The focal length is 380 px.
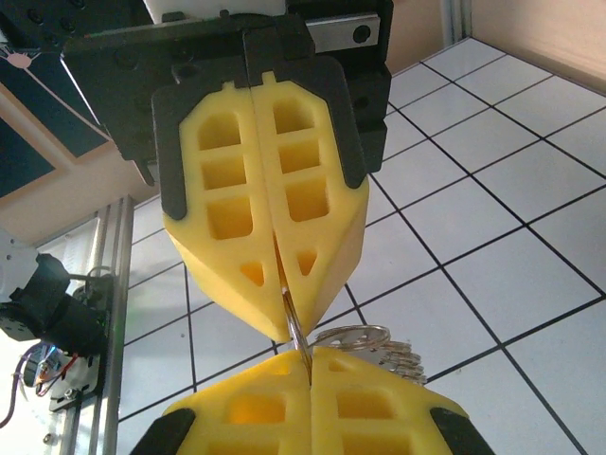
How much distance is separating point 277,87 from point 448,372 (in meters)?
0.316

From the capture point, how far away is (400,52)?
71.9 cm

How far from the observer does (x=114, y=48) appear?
10.4cm

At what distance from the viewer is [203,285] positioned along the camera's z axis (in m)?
0.100

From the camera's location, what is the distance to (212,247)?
0.286 feet

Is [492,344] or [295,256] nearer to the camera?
[295,256]

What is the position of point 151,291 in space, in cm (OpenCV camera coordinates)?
(-22.0, 8.7, 54.1)

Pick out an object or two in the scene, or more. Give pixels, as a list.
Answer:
- keyring [295, 334]

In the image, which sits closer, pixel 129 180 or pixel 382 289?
pixel 382 289

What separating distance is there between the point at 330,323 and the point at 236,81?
33.8 centimetres

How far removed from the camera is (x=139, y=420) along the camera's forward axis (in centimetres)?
41.1

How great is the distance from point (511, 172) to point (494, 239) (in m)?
0.103

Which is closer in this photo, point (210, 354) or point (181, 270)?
point (210, 354)

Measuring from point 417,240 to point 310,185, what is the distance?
1.202ft

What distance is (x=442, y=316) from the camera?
0.366 metres

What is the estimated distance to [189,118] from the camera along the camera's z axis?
0.315ft

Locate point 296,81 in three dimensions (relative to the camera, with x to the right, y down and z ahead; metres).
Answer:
(-0.002, -0.040, 0.100)

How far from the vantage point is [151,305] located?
522 millimetres
